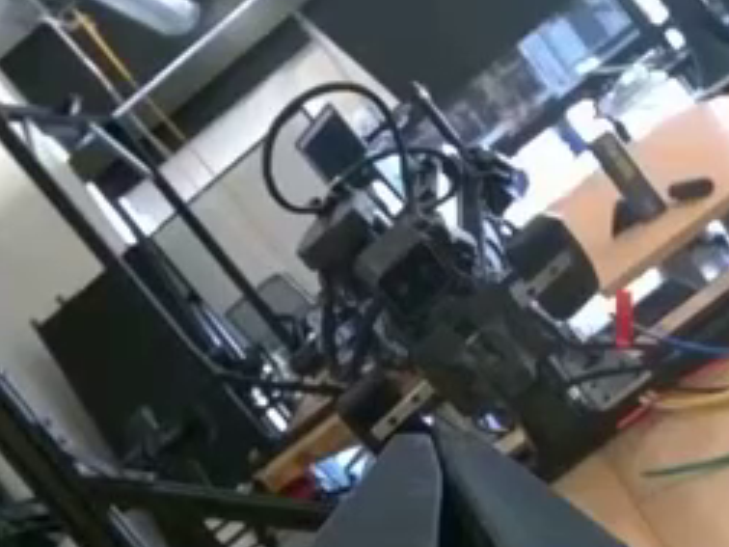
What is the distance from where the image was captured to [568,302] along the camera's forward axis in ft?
2.038

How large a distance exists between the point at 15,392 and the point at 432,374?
374mm

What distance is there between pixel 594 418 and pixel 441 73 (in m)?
4.365

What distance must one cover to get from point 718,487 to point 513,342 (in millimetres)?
153

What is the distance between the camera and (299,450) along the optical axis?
208.1cm

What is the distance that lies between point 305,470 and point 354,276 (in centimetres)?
149.9

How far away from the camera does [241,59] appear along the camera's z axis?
199.02 inches

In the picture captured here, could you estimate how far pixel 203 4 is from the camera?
5.081 metres

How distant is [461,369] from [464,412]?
0.035m

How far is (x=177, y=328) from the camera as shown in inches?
107.27

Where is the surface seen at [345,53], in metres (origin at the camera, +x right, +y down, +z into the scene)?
(-0.095, -1.144, 4.997)

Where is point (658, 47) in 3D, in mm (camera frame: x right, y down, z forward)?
(1427, -1093, 4604)

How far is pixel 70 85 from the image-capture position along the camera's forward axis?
511.5cm

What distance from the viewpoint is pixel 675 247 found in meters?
1.742

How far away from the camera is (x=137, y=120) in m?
5.065

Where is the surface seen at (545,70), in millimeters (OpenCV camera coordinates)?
(933, -1039, 4897)

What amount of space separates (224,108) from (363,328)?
15.001 feet

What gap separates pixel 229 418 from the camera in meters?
2.614
